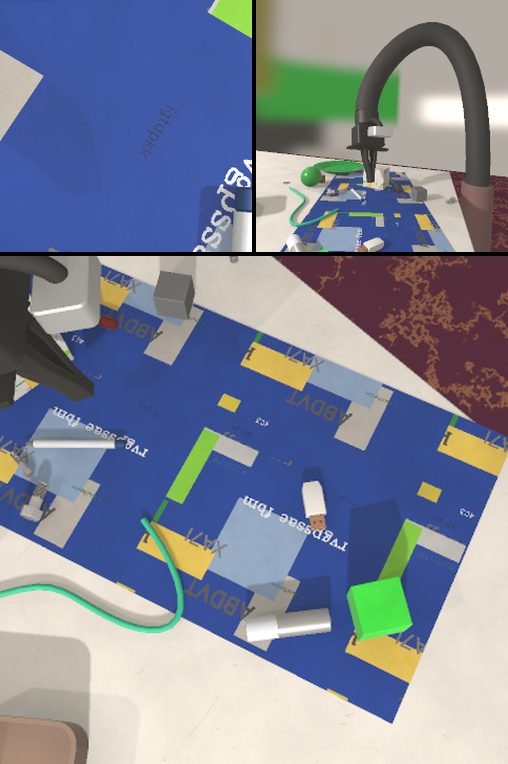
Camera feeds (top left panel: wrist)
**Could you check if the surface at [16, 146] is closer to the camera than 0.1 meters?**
No.

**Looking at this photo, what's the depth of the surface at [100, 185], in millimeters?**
I'd estimate 152 millimeters.

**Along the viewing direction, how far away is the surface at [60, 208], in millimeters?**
Maybe 151 millimeters.

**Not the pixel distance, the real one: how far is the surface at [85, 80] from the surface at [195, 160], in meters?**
roughly 0.05 meters

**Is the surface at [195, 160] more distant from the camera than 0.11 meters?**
Yes.

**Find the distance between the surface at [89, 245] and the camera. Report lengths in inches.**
That's 6 inches.

